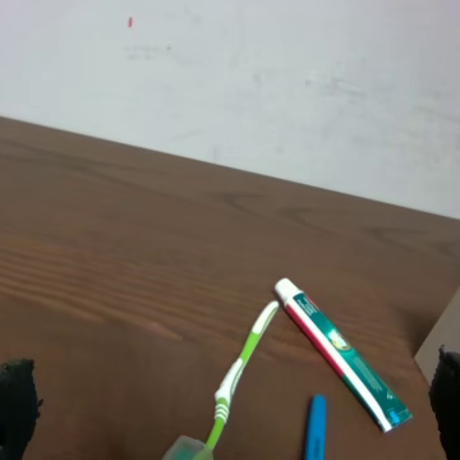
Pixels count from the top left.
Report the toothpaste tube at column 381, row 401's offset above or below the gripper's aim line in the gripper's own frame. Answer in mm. down 167 mm
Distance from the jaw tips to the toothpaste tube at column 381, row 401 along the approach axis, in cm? around 14.0 cm
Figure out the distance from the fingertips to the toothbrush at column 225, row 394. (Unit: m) around 0.197 m
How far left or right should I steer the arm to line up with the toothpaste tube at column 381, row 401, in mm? right 110 mm
